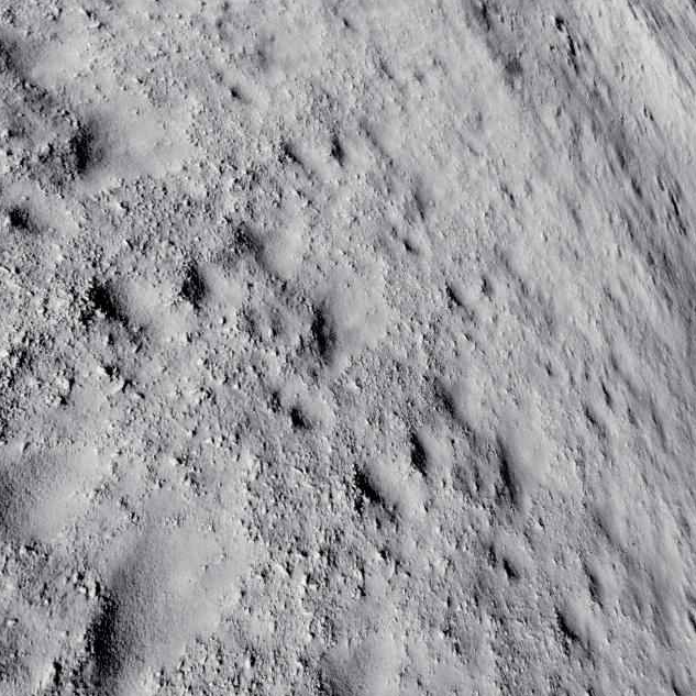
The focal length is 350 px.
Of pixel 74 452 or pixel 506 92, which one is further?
pixel 506 92

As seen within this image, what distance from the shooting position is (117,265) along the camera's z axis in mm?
4494

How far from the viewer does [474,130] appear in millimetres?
9329

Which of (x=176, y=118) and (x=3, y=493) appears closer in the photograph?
(x=3, y=493)

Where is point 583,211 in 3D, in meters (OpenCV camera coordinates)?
(7.11, -4.12, 10.66)

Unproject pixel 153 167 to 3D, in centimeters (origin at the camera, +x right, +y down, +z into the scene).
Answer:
(-287, -266, 520)

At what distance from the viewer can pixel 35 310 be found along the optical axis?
12.9ft

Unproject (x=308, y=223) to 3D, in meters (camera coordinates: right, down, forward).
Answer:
(-0.68, -2.14, 6.08)

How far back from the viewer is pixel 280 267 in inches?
219

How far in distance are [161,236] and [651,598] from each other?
34.9 ft

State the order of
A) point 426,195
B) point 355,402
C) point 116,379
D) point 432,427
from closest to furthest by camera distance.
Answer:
1. point 116,379
2. point 355,402
3. point 432,427
4. point 426,195

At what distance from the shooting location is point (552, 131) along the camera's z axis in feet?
37.1

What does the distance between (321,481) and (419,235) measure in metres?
5.13

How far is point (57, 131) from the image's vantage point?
4.77 metres

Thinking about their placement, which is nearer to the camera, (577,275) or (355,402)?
(355,402)

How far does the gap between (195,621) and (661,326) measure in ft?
44.8

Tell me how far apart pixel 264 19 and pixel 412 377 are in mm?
7820

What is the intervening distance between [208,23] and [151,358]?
6.53m

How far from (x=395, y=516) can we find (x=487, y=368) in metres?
3.41

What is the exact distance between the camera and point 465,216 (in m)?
8.14

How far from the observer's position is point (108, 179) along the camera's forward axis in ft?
15.9

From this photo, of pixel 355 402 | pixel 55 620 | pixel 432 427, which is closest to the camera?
pixel 55 620

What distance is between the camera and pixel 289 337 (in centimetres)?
522
